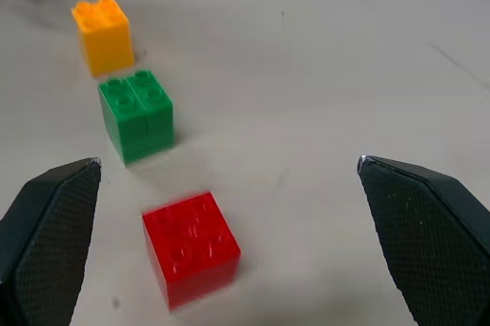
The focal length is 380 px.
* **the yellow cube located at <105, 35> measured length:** 4.5cm
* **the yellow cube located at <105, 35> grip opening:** 3.1cm
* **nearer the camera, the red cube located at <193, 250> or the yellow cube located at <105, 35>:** The red cube
